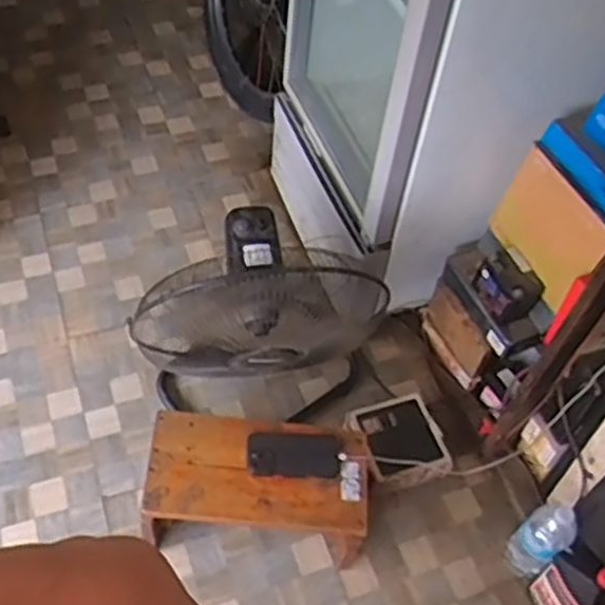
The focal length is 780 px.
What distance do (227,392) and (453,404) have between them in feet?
1.692

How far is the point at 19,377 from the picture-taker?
1715 mm

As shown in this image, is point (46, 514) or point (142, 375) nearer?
point (46, 514)

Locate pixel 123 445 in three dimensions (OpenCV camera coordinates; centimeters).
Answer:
(-38.7, 30.7, 167.4)

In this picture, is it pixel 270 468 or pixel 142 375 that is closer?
pixel 270 468

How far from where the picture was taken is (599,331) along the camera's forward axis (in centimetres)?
140.6

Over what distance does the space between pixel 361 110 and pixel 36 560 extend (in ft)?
5.481

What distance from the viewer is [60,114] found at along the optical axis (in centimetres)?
217.9

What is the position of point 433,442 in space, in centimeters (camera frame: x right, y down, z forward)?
(27.7, 29.8, 168.3)

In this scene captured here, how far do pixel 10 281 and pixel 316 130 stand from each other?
82.0 cm

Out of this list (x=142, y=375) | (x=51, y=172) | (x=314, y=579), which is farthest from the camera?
(x=51, y=172)

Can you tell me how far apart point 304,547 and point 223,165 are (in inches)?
41.58

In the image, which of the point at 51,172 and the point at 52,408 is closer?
the point at 52,408

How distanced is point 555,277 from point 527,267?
0.236 feet

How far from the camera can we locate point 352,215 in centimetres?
162.1

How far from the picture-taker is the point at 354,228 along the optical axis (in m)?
1.623

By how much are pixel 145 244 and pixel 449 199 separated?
78.7 centimetres

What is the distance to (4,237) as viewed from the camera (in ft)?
6.350

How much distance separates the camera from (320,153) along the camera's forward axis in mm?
1738

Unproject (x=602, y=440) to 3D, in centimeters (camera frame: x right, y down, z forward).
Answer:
(53.2, 24.5, 142.1)

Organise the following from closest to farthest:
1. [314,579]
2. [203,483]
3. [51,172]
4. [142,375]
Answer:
[203,483] < [314,579] < [142,375] < [51,172]

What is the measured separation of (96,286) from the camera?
189.0cm

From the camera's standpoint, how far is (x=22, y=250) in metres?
1.910
